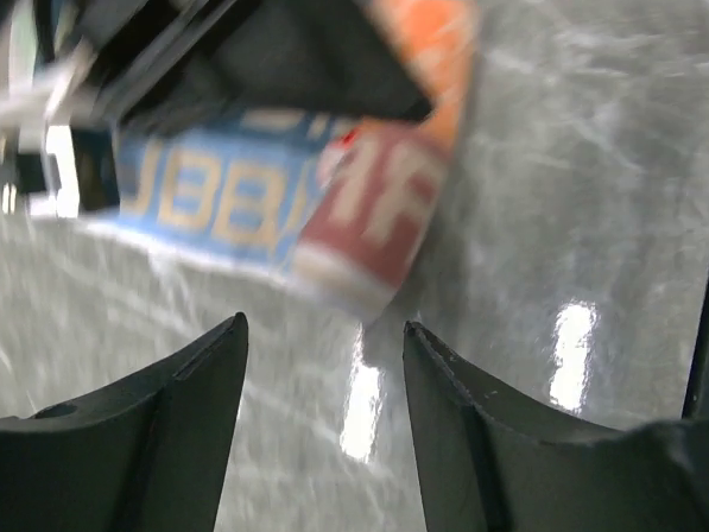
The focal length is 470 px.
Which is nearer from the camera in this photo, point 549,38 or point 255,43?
point 255,43

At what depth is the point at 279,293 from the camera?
240 millimetres

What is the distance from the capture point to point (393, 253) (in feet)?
0.58

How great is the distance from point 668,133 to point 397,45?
12.0 centimetres

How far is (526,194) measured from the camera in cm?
21.1

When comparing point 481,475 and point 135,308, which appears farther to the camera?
point 135,308

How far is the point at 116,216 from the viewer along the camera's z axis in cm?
26.4

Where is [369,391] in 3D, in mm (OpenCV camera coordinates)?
(7, 62, 228)

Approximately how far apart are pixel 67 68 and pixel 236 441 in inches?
7.43

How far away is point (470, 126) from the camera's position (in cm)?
21.7

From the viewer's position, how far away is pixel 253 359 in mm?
244

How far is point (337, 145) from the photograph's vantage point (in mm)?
225

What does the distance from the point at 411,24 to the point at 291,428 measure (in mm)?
195

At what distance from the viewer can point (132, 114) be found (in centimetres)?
16.9

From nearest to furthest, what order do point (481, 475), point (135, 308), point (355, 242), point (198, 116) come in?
1. point (481, 475)
2. point (355, 242)
3. point (198, 116)
4. point (135, 308)

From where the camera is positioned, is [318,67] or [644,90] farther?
[644,90]

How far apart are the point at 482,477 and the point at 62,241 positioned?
0.951 ft

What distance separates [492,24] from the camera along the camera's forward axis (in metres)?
0.21

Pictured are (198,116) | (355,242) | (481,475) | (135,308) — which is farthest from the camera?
(135,308)

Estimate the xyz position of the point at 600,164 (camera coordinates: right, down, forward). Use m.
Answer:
(0.106, -0.044, 0.203)

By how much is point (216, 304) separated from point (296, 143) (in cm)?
9.5

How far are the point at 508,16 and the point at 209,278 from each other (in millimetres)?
194

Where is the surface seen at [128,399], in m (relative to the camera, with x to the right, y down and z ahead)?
(-0.040, 0.024, 0.080)
